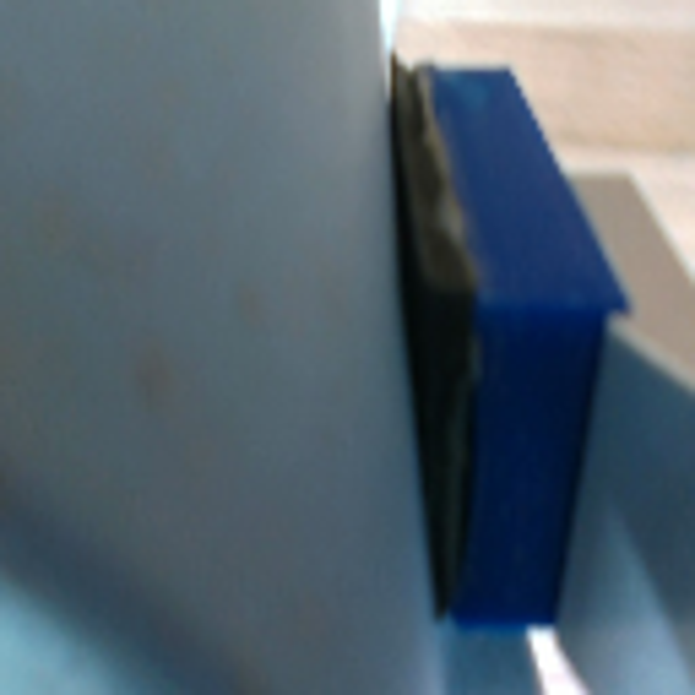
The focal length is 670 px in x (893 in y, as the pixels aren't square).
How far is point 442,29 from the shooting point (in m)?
0.366
